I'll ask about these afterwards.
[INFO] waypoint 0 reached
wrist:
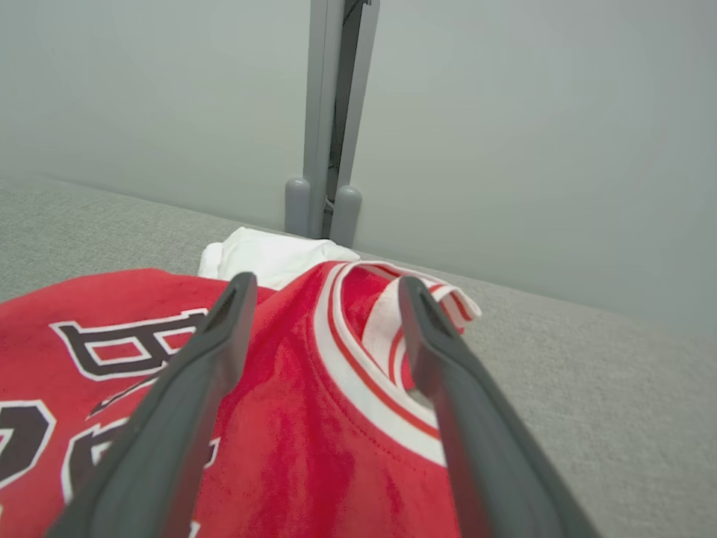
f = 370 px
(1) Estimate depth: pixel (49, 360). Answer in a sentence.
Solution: From where the picture was taken, pixel (49, 360) is about 14.3 cm away.
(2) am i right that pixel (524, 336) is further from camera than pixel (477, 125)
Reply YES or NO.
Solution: NO
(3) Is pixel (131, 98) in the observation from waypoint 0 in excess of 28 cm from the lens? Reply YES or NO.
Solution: YES
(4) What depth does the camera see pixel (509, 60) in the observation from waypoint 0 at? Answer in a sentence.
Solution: The estimated depth of pixel (509, 60) in the observation from waypoint 0 from the camera is 40.1 cm.
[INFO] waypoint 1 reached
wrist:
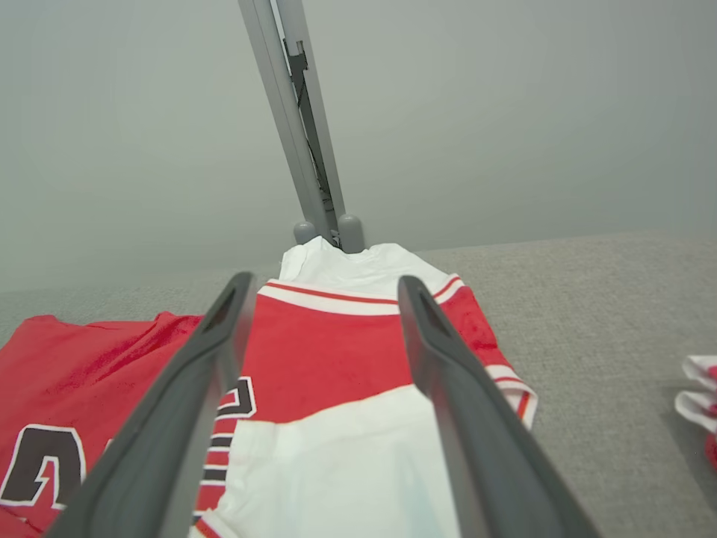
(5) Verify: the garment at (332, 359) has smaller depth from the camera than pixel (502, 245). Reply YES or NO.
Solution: YES
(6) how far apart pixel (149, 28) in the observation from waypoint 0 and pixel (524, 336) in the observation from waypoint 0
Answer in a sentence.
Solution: From pixel (149, 28) in the observation from waypoint 0 to pixel (524, 336) in the observation from waypoint 0 it is 52.9 cm.
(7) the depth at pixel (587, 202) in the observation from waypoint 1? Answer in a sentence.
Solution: The z-distance from the camera to pixel (587, 202) in the observation from waypoint 1 is 56.1 cm.
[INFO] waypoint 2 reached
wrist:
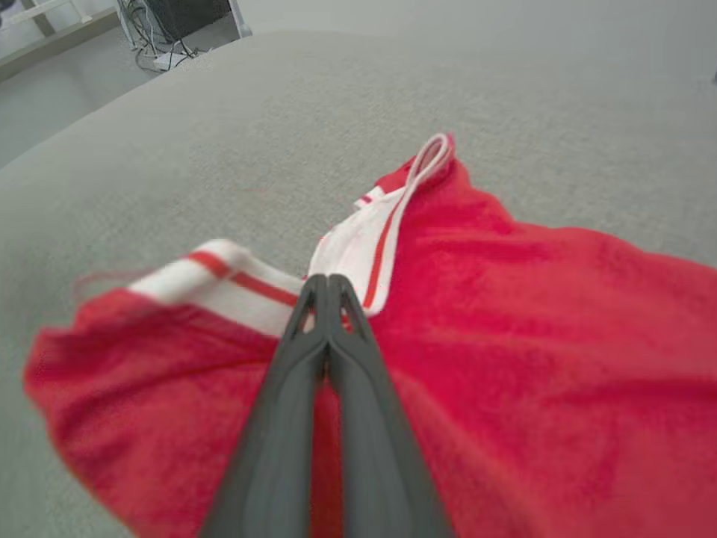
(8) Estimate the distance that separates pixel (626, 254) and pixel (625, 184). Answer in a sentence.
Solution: Measured in 3D, the distance from pixel (626, 254) to pixel (625, 184) is 7.7 cm.
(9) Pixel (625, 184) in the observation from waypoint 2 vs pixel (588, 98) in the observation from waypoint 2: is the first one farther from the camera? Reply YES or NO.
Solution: NO
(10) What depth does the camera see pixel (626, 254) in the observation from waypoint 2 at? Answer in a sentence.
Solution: The estimated depth of pixel (626, 254) in the observation from waypoint 2 from the camera is 13.3 cm.
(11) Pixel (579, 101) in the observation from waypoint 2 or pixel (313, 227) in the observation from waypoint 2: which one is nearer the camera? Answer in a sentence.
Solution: Weighing pixel (579, 101) in the observation from waypoint 2 against pixel (313, 227) in the observation from waypoint 2 for camera distance, the nearer is pixel (313, 227) in the observation from waypoint 2.
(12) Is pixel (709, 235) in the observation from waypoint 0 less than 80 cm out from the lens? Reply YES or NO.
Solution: YES
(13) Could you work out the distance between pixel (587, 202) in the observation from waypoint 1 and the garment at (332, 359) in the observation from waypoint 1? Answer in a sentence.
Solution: From pixel (587, 202) in the observation from waypoint 1 to the garment at (332, 359) in the observation from waypoint 1 it is 51.5 cm.
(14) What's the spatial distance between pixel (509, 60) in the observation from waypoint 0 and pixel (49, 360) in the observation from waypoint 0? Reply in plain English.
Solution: Straight-line distance, pixel (509, 60) in the observation from waypoint 0 to pixel (49, 360) in the observation from waypoint 0: 47.1 cm.
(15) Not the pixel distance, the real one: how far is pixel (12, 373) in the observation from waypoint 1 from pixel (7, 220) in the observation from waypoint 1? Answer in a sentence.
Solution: A string stretched from pixel (12, 373) in the observation from waypoint 1 to pixel (7, 220) in the observation from waypoint 1 would measure 58.0 cm.
